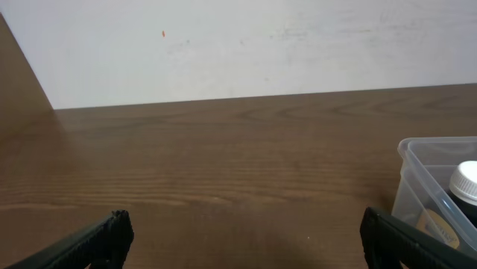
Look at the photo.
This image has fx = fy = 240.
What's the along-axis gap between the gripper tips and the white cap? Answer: 7.3 cm
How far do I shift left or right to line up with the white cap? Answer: Right: 16.6 cm
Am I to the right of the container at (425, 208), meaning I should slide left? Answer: No
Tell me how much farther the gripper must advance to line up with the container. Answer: 9.0 cm
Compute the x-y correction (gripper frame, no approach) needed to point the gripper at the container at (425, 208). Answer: Right: 16.2 cm, down: 7.8 cm
